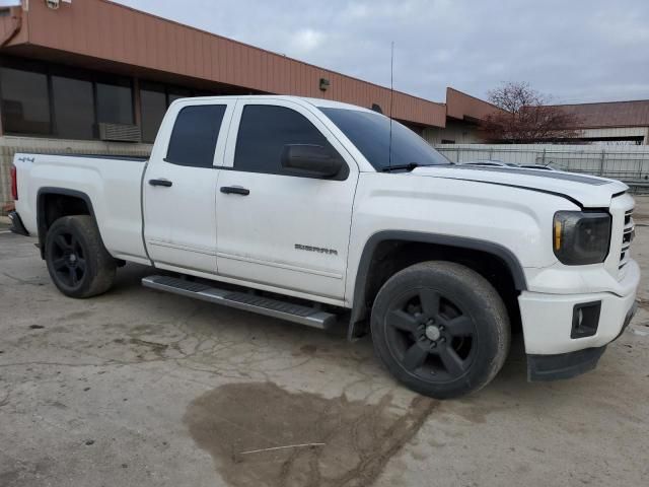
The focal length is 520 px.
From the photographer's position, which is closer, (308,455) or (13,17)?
(308,455)

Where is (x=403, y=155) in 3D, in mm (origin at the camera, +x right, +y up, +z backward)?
(600, 670, -3949)

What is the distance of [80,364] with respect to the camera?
12.1 feet

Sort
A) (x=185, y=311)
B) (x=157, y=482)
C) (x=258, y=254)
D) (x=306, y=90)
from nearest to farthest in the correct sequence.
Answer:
1. (x=157, y=482)
2. (x=258, y=254)
3. (x=185, y=311)
4. (x=306, y=90)

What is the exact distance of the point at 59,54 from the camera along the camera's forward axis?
439 inches

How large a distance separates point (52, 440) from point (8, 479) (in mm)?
337

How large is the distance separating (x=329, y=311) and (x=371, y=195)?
41.4 inches

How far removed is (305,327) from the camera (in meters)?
4.63

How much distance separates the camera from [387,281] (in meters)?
3.35

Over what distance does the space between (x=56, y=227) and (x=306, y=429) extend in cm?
372

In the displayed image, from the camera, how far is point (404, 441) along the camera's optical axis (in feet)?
9.21

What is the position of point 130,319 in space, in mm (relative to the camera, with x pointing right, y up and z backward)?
(-1778, -692, -4734)

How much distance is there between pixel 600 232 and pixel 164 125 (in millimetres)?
3547

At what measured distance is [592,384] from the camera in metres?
3.56

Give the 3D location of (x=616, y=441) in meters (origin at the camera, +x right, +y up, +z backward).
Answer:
(1.59, -1.08, -2.83)

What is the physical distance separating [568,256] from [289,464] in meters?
1.83

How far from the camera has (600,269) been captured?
2908 millimetres

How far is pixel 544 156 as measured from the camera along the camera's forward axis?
83.6ft

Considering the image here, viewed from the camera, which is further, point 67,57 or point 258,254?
point 67,57

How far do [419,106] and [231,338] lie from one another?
2417 cm

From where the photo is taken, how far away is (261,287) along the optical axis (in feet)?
13.0

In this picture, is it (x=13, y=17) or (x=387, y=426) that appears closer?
(x=387, y=426)

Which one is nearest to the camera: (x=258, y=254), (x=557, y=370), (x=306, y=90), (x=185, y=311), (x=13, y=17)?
(x=557, y=370)
